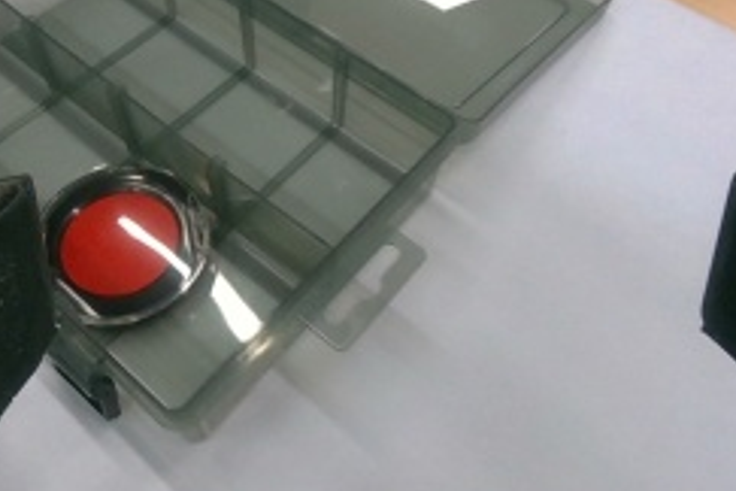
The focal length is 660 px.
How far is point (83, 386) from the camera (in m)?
0.189
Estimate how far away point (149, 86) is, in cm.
27.8
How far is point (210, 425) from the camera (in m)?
0.204
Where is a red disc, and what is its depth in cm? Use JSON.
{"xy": [119, 247], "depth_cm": 22.5}
